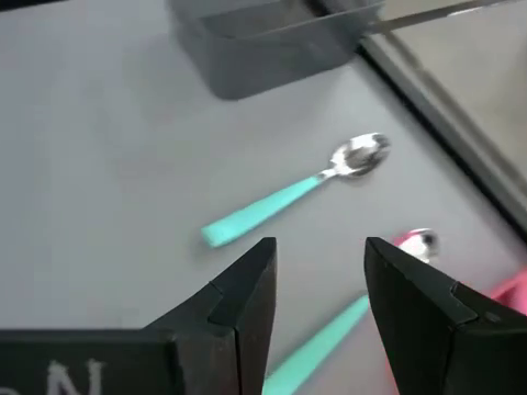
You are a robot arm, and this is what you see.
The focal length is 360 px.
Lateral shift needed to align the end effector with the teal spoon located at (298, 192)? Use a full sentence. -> I need to move sideways to line up with the teal spoon located at (298, 192), and the move is 0.3 inches to the left.
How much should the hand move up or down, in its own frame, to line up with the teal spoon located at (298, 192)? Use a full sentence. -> The gripper's vertical error to the teal spoon located at (298, 192), expressed in its own frame, is 2.0 inches down.
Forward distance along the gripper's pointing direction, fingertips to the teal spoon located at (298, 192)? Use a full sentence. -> The approach-axis offset between the TCP and the teal spoon located at (298, 192) is 7.7 inches.
